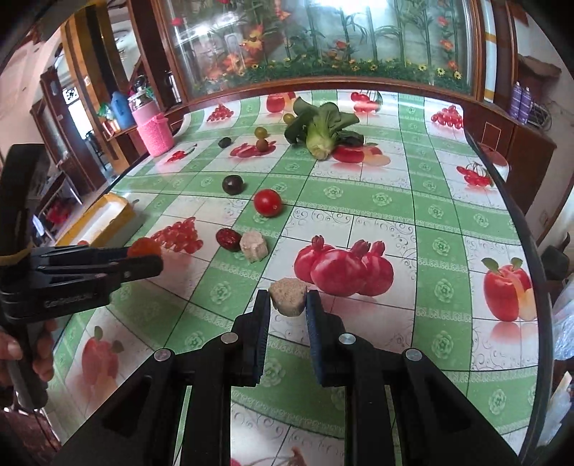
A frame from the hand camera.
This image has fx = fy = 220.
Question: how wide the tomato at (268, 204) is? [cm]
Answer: 2.9 centimetres

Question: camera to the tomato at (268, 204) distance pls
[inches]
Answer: 8.9 inches

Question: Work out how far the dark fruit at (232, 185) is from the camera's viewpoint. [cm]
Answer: 27.0 centimetres

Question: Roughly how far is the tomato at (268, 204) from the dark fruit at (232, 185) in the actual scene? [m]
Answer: 0.075 metres

